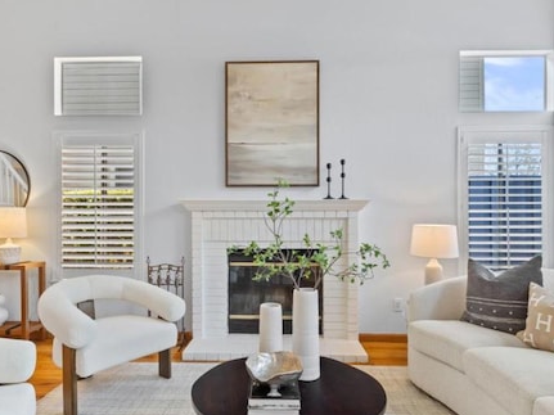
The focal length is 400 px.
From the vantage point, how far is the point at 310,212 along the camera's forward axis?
360cm

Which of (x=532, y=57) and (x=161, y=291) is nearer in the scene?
(x=161, y=291)

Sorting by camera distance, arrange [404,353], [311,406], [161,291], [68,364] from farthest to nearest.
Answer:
[404,353]
[161,291]
[68,364]
[311,406]

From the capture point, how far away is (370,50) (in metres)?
3.84

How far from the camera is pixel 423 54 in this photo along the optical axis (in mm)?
3836

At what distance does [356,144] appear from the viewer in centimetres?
381

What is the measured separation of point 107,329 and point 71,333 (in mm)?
326

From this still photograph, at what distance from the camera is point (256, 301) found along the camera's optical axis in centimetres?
371

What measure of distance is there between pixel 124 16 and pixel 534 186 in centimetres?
419

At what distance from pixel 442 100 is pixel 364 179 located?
1035mm

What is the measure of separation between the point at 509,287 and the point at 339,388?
4.54 feet

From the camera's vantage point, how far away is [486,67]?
12.7 ft

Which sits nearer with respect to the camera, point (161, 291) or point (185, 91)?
point (161, 291)

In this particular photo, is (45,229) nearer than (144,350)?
No

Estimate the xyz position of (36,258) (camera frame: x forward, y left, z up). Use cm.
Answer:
(379, 234, -51)

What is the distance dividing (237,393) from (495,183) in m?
3.18

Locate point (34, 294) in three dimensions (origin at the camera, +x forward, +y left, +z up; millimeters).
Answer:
(3768, 2365, -855)

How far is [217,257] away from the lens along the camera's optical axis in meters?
3.66

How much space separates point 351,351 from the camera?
10.7 feet

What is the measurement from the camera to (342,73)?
384cm

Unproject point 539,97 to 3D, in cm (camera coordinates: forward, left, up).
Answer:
(385, -248, 103)

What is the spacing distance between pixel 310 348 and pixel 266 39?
9.86 ft

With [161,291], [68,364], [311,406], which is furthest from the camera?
[161,291]
